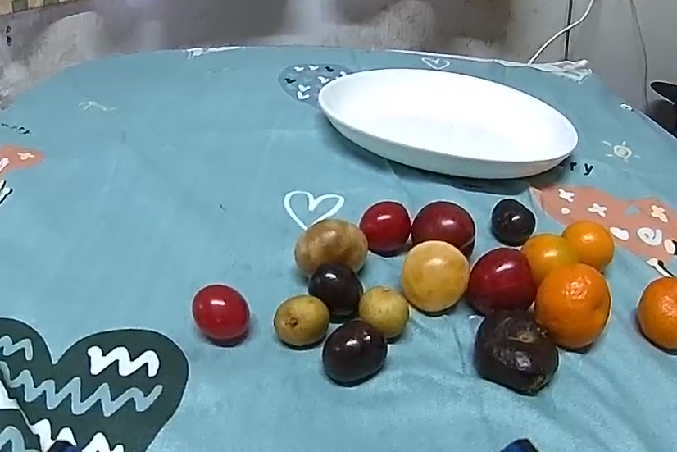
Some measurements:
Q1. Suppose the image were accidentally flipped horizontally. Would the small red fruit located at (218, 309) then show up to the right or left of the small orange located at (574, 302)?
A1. right

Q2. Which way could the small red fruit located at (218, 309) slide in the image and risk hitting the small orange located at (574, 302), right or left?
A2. right

